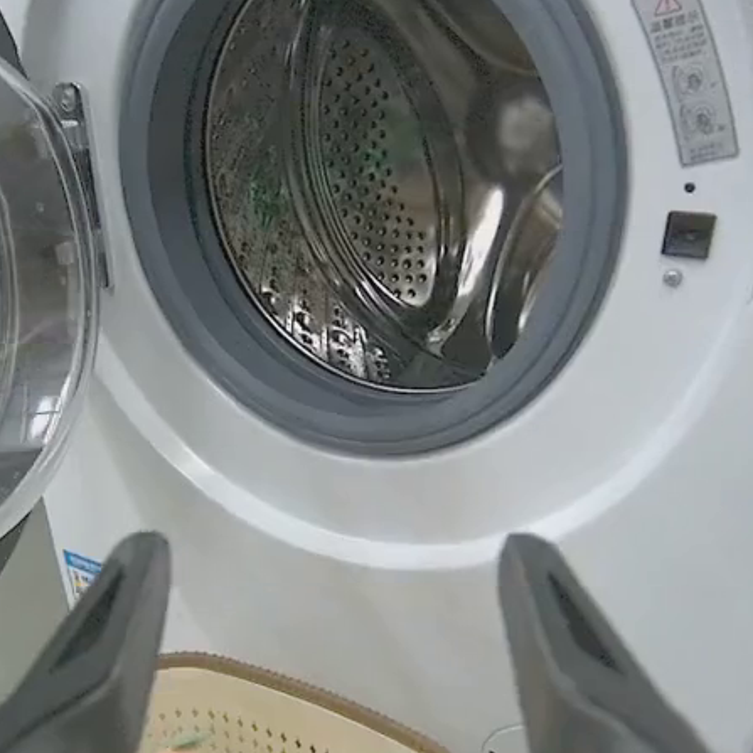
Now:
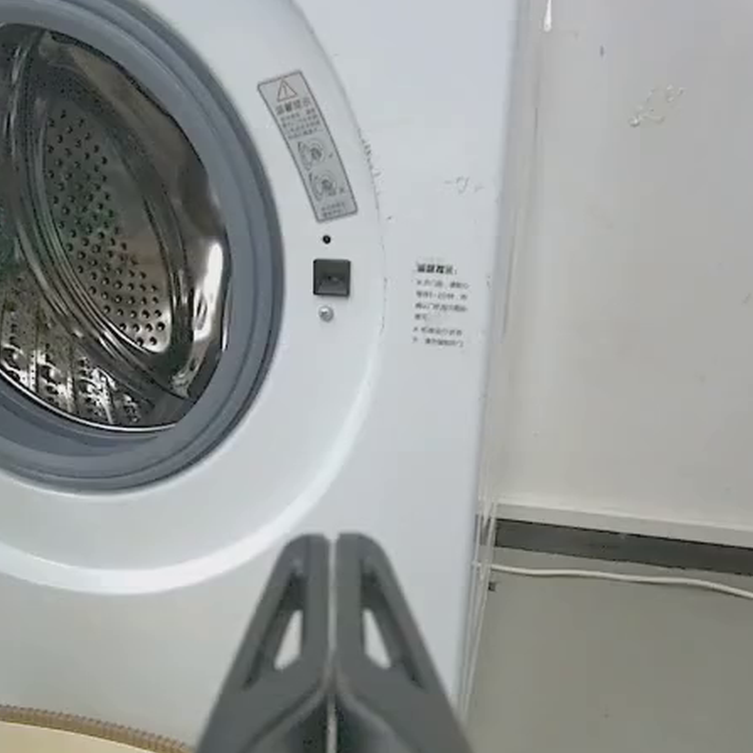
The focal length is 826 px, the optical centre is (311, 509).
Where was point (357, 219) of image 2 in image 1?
[737, 165]
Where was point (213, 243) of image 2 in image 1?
[494, 189]
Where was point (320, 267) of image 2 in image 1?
[676, 220]
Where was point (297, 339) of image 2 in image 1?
[628, 304]
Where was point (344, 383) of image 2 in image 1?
[680, 361]
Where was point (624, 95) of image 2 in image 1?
out of view
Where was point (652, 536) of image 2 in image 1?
out of view
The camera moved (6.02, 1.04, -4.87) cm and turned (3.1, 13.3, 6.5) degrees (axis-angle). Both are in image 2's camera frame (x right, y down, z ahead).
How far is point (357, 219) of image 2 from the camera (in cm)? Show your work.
In image 1: (737, 165)
Lens distortion: small
Without the rotation = (737, 165) rotated by (-3.1, -13.3, -6.5) degrees = (477, 210)
Disparity in x = 477 - 357 = 120 px
Pixels from centre = 477 - 311 = 166 px
Depth = (focal length × move right - pixels from centre × move ahead) / disparity = (826 × 6.02 - 166 × (-4.87)) / 120 = (4972.52 - (-808.42)) / 120 = 5780.94 / 120 = 48.2 cm
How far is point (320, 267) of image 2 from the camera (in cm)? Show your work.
In image 1: (676, 220)
Lens distortion: small
Without the rotation = (676, 220) rotated by (-3.1, -13.3, -6.5) degrees = (432, 261)
Disparity in x = 432 - 320 = 112 px
Pixels from centre = 432 - 311 = 121 px
Depth = (focal length × move right - pixels from centre × move ahead) / disparity = (826 × 6.02 - 121 × (-4.87)) / 112 = (4972.52 - (-589.27)) / 112 = 5561.79 / 112 = 49.7 cm
